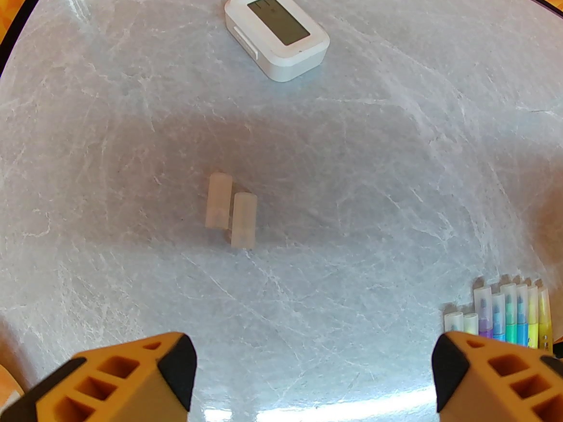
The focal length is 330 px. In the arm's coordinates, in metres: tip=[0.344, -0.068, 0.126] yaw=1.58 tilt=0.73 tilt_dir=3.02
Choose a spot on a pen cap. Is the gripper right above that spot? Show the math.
Pen cap: pixel (508, 289)
Where the gripper would land: (269, 300)
Gap right in the image ≈ 0.203 m
Gap up in the image ≈ -0.010 m, after correcting for the viewing angle (in raw pixels, the point is above the landing spot)
Image right, in the arm's axes = (cos(yaw), sin(yaw)) = (cos(1.58), sin(1.58)) = (-0.009, 1.000)
Image up, in the arm's axes = (-sin(yaw), cos(yaw)) = (-1.000, -0.009)
Move = gap right × image right + gap up × image up = 0.203 × (-0.009, 1.000) + (-0.010) × (-1.000, -0.009) = (0.008, 0.203) m
New position = tip + move = (0.344, -0.068) + (0.008, 0.203) = (0.352, 0.135) m
Length of the move = √(0.008² + 0.203²) = 0.203 m
Lined up (within 0.02 m)? 0.203 ≥ 0.02, so no
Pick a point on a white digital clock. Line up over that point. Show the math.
White digital clock: pixel (275, 31)
Where the gripper would land: (269, 300)
Gap right in the image ≈ -0.001 m
Gap up in the image ≈ 0.195 m
Image right, in the arm's axes = (cos(yaw), sin(yaw)) = (cos(1.58), sin(1.58)) = (-0.009, 1.000)
Image up, in the arm's axes = (-sin(yaw), cos(yaw)) = (-1.000, -0.009)
Move = gap right × image right + gap up × image up = -0.001 × (-0.009, 1.000) + 0.195 × (-1.000, -0.009) = (-0.195, -0.003) m
New position = tip + move = (0.344, -0.068) + (-0.195, -0.003) = (0.149, -0.071) m
Length of the move = √((-0.195)² + (-0.003)²) = 0.195 m
Lined up already (within 0.02 m)? 0.195 ≥ 0.02, so no
